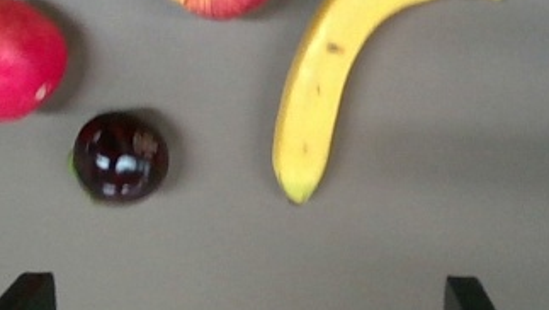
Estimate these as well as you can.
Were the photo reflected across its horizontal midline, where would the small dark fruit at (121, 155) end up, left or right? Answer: left
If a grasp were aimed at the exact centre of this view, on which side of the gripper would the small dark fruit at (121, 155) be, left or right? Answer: left
